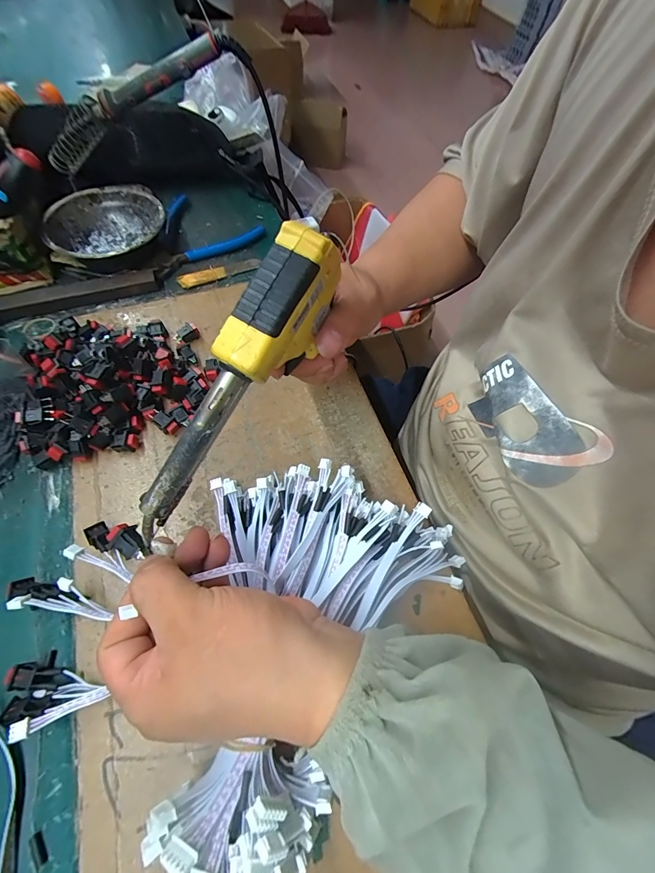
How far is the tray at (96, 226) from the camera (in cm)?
42.6
